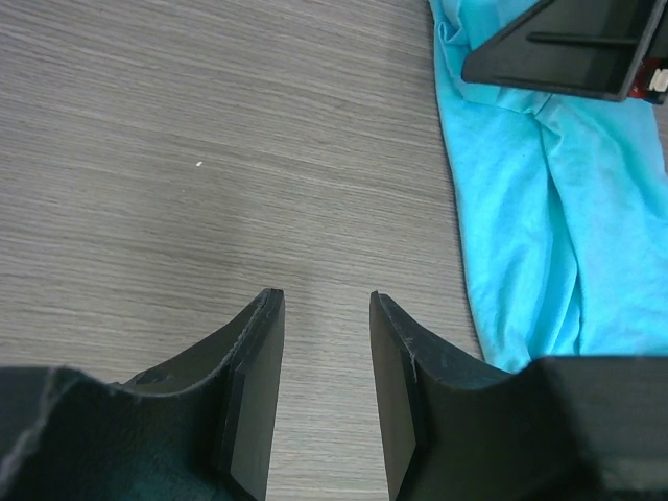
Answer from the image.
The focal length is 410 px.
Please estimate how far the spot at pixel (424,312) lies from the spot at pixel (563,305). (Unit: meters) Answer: 0.096
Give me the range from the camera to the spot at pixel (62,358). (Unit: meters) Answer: 0.225
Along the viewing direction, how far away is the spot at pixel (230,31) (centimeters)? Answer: 25.0
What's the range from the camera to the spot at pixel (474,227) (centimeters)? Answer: 27.7
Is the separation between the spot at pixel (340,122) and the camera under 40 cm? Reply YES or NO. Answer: YES
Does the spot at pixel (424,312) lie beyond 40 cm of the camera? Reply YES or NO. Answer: NO
